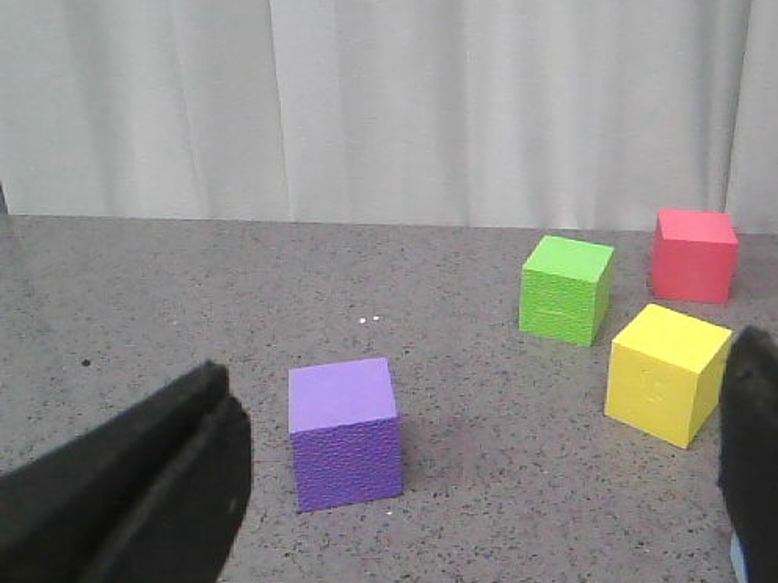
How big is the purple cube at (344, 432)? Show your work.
Real span ≈ 8.2 cm
Endpoints: (336, 364), (354, 502)
Apparent span = sqrt((354 - 336)^2 + (502 - 364)^2) = 139 px
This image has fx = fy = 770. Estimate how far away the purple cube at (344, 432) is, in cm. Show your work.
Depth = focal length * real span / apparent span = 770 * 8.2 / 139 = 45.4 cm
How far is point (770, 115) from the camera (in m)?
0.719
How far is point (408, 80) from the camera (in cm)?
72.8
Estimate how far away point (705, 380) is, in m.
0.493
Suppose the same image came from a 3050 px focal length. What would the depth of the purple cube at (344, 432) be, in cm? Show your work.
Depth = focal length * real span / apparent span = 3050 * 8.2 / 139 = 179.9 cm
